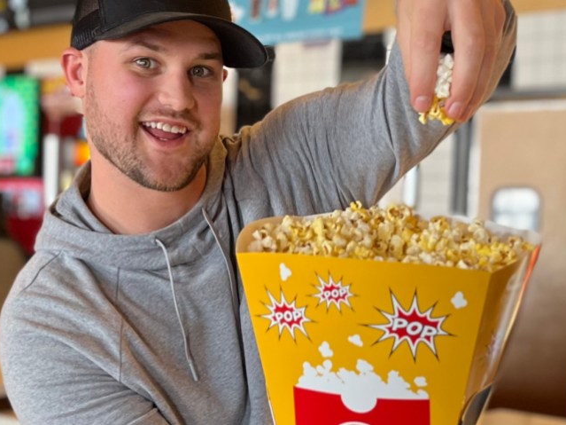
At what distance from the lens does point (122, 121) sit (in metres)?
1.20

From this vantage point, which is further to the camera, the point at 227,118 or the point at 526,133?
the point at 227,118

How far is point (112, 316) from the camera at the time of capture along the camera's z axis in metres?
1.19

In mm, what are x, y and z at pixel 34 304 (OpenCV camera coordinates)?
(-331, 123, 1226)

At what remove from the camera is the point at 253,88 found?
5.78 m

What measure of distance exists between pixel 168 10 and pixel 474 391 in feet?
2.02

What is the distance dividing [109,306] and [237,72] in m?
4.69

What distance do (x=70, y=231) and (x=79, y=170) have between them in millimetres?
167

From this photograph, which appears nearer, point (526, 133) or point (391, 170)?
point (391, 170)

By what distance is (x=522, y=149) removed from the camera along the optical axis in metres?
4.15

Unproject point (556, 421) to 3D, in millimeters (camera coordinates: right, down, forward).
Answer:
(624, 475, 2054)

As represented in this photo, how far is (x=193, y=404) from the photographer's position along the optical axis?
118cm

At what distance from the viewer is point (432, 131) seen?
3.74 feet

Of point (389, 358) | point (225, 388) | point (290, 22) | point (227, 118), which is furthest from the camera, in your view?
point (227, 118)

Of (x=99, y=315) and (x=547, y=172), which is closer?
(x=99, y=315)

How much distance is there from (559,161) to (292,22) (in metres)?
1.91

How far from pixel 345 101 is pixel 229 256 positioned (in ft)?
0.89

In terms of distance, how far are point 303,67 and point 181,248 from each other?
450cm

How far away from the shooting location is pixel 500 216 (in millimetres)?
4203

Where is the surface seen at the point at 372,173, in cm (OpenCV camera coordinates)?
(12, -5, 124)

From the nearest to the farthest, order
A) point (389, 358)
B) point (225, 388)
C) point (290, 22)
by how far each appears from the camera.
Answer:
point (389, 358) < point (225, 388) < point (290, 22)

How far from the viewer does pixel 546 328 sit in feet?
13.3

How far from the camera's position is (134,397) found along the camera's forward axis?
45.8 inches
